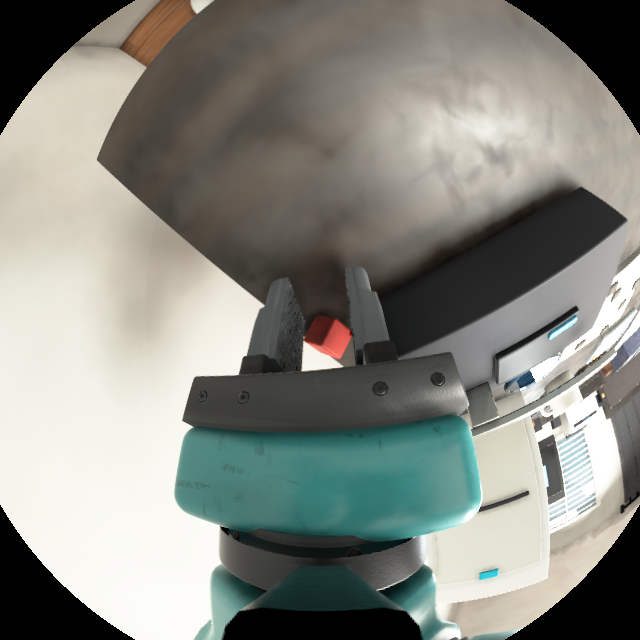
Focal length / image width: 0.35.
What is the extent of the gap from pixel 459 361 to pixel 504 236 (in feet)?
0.286

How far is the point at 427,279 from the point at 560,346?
145 mm

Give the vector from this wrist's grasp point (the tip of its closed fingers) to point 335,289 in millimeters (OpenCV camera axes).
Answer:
(9, -7, 15)

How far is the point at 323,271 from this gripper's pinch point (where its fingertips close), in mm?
17

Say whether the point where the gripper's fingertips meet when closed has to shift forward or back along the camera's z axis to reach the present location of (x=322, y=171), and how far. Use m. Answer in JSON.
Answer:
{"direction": "back", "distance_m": 0.041}

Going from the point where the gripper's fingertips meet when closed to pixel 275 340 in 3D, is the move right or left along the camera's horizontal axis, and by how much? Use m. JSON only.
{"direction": "left", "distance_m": 0.020}

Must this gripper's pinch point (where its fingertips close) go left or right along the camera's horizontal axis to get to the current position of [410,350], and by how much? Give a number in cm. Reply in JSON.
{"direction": "right", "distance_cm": 4.8}

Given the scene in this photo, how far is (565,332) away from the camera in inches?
3.69

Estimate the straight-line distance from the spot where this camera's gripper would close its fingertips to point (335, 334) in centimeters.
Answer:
2.9

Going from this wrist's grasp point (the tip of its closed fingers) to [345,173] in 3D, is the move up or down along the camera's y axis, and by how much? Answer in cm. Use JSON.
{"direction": "up", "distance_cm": 5.7}

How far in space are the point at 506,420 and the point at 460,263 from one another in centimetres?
13.4

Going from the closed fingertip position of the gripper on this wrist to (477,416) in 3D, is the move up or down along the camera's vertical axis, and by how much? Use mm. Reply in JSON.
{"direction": "down", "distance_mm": 94}

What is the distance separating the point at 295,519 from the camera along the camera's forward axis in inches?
1.54

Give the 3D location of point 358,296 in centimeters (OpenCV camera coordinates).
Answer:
(1.7, -1.0, 9.7)

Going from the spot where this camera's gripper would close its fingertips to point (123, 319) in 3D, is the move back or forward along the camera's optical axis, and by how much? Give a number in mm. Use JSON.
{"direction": "forward", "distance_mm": 45}

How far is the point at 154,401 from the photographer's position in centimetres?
17.5

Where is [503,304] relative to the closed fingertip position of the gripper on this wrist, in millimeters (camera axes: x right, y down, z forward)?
(92, 5, -45)

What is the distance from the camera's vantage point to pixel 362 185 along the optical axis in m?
0.095

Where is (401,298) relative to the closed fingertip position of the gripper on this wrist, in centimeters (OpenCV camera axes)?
(5.1, -0.1, 0.7)

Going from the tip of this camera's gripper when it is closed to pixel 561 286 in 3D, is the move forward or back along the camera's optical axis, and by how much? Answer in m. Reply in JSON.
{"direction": "back", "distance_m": 0.059}
